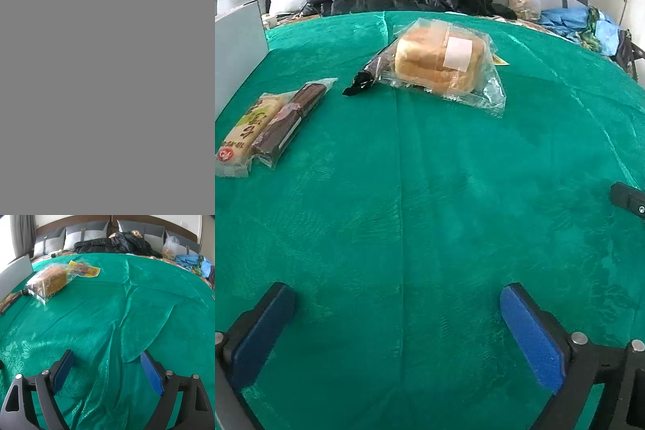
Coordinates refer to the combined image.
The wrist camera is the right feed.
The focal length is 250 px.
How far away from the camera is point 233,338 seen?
5.4 centimetres

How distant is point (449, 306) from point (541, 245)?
2.55 inches

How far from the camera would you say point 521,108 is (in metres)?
0.210

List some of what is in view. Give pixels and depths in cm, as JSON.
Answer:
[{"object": "small dark wrapper", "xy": [366, 76], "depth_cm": 18.3}, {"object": "green cloth", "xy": [432, 219], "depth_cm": 13.4}]

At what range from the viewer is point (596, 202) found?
6.23 inches

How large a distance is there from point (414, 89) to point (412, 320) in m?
0.186

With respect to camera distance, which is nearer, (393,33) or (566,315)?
(566,315)

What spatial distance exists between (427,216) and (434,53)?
0.136 metres

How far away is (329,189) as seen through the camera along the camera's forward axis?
137mm

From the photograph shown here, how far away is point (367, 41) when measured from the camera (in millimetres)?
277

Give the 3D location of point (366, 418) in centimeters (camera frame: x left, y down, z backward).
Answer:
(2.3, 8.8, -7.7)

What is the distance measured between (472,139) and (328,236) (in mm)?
119

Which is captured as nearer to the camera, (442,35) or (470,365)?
(470,365)

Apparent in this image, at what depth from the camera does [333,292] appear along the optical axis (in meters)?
0.107

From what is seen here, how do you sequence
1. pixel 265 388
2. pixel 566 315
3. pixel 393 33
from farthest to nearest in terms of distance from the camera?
1. pixel 393 33
2. pixel 566 315
3. pixel 265 388

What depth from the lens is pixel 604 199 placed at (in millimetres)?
162

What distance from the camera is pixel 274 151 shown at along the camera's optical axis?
13.6cm

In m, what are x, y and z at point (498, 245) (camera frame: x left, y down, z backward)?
(-0.037, 0.016, -0.130)
